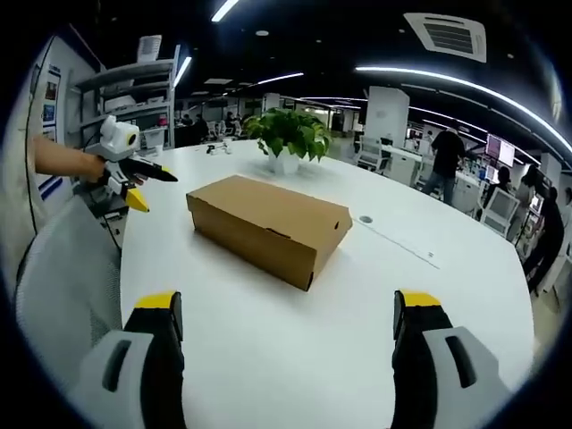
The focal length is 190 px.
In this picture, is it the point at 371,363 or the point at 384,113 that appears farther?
the point at 384,113

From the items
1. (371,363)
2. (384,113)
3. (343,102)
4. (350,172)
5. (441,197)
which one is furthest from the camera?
(343,102)

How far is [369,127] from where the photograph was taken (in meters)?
4.870

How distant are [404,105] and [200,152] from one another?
5.770 metres

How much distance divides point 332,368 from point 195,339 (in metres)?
0.176

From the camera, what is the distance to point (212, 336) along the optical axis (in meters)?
0.191

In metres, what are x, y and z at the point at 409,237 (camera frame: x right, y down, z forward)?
(0.333, 0.070, 0.429)

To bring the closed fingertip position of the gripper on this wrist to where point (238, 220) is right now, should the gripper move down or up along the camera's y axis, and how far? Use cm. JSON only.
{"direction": "up", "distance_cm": 4.1}

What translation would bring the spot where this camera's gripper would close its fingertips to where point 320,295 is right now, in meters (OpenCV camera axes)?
(0.042, 0.076, 0.144)

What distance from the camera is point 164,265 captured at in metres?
0.286

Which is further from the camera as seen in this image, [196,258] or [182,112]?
[182,112]

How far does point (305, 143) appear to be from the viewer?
0.710 meters

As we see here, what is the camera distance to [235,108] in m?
5.822

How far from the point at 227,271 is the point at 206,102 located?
7125mm

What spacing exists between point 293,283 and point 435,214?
659 millimetres

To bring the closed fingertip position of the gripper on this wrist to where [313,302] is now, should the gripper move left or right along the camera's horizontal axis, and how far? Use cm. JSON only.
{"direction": "right", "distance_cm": 2.9}

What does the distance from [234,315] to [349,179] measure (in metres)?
0.776

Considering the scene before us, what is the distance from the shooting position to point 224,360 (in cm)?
16.3

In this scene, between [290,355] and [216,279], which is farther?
[216,279]

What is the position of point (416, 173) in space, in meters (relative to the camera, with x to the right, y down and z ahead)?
(2.106, -0.607, 2.479)

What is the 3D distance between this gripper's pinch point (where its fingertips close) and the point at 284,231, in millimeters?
140

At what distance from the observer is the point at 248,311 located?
236 mm

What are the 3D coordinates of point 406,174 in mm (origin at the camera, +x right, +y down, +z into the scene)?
(1915, -587, 2546)

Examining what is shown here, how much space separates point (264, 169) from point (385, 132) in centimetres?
518.6

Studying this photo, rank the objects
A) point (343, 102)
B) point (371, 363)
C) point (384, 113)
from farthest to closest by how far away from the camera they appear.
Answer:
point (343, 102) → point (384, 113) → point (371, 363)

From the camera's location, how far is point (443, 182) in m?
1.929

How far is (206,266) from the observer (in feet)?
0.998
